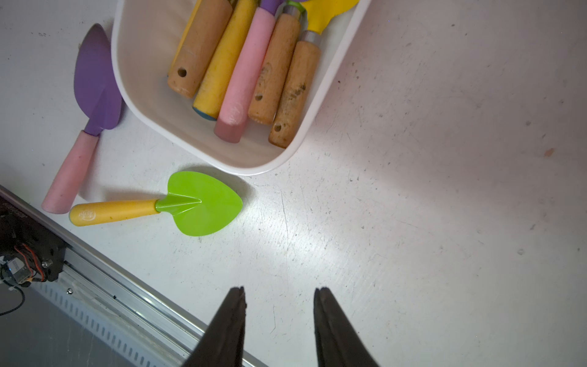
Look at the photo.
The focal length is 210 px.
Question: Along the approach axis only, how far from the fingertips to the purple shovel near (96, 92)?
A. 138 millimeters B. 194 millimeters
Answer: B. 194 millimeters

Question: Does the purple shovel lie left or right of the jaws?
A. right B. left
Answer: B. left

Question: How far above or below the gripper's pointing line is the purple shovel in the wrist camera image?
A. 69 millimeters up B. 69 millimeters down
Answer: A. 69 millimeters up

